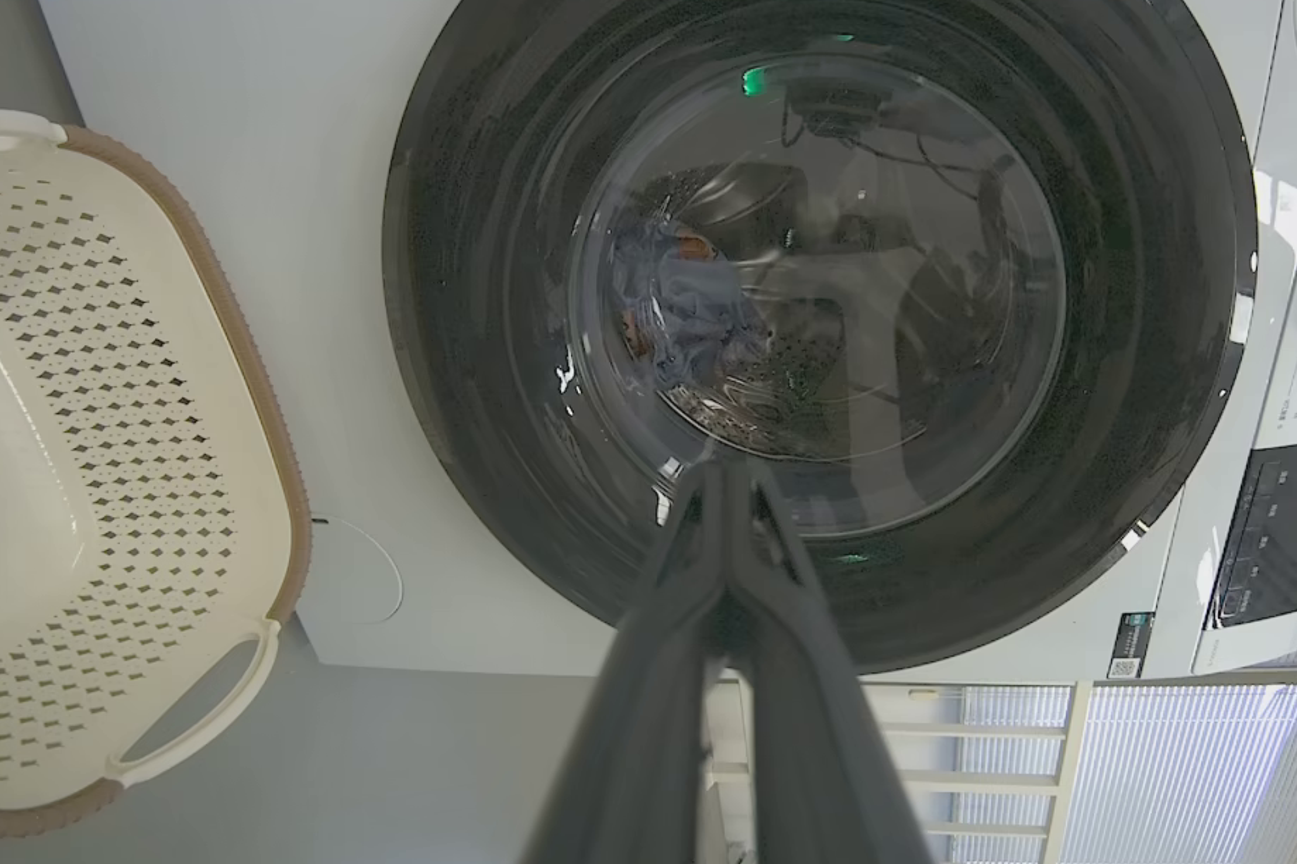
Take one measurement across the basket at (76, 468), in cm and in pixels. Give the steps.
Real size ≈ 29.7 cm
Endpoints: (76, 128), (76, 818)
Size in pixels = 818 - 128 = 690 px
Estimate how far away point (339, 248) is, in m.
0.402
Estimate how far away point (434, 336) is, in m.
0.372
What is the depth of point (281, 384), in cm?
44.7
